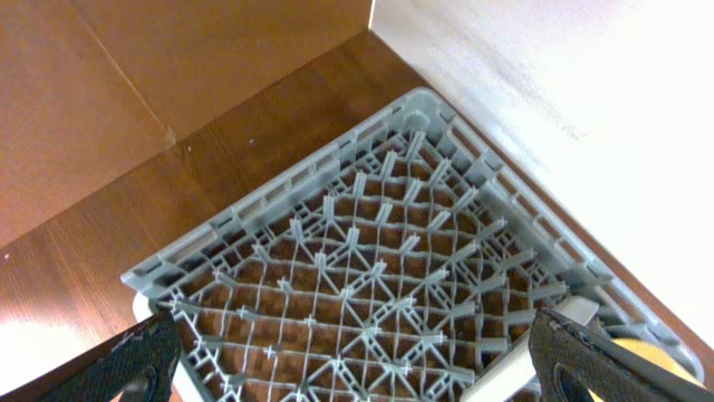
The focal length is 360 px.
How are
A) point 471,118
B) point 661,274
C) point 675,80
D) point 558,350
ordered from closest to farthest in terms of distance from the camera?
point 558,350
point 675,80
point 661,274
point 471,118

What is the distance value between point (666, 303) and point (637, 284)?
1.70 inches

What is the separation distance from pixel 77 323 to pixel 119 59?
1.115ft

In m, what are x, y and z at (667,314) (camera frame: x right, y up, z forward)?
(0.459, -0.167, 0.531)

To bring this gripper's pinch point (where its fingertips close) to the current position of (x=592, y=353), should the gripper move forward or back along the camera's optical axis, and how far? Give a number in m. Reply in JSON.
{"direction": "back", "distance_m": 0.027}

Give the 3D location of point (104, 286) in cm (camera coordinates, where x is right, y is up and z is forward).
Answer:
(-34.4, -11.5, 48.7)

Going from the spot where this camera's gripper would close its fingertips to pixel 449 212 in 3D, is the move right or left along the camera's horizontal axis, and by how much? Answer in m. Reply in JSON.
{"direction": "right", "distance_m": 0.128}

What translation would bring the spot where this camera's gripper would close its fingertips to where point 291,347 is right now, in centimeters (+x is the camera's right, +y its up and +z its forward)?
(-8.5, -15.6, 37.3)

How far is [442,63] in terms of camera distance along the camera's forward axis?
60.8cm

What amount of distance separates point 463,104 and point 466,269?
287 millimetres

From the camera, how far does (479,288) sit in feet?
1.68

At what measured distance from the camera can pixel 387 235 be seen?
20.95 inches

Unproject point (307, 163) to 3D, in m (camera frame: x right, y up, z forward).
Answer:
(-0.066, 0.050, 0.470)

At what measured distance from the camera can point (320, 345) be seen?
472mm

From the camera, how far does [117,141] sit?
0.49m

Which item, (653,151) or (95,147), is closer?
(653,151)

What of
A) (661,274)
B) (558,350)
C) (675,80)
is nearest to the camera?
(558,350)

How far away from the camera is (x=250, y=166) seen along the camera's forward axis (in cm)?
56.8

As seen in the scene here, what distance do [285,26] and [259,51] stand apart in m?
0.05

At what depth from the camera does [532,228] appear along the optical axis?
0.51 meters

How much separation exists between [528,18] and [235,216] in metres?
0.44

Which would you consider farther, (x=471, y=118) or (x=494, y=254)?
(x=471, y=118)

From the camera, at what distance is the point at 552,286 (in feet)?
1.70

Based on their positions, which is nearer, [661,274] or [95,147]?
[95,147]

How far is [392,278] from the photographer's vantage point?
507 mm

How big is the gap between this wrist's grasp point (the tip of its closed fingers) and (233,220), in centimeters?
39.3

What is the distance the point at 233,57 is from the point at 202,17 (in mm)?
85
